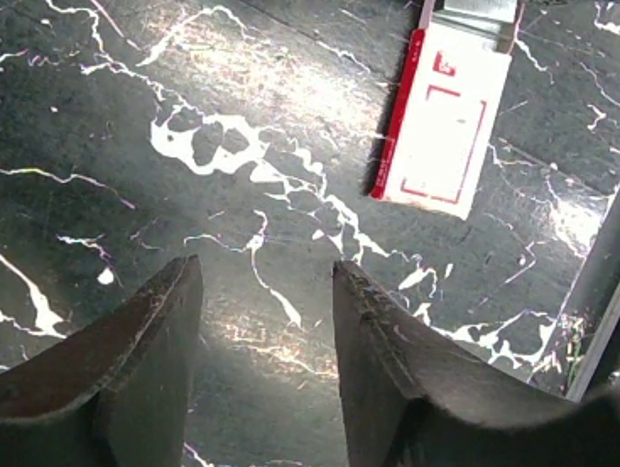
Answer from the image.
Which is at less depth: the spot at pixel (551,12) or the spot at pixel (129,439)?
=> The spot at pixel (129,439).
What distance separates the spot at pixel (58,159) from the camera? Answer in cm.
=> Approximately 22.8 centimetres.
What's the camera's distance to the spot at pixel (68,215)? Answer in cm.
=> Approximately 23.4 centimetres.
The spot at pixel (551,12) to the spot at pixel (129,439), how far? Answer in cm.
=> Approximately 26.0 centimetres.
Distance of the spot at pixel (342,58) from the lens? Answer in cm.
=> Approximately 25.2 centimetres.
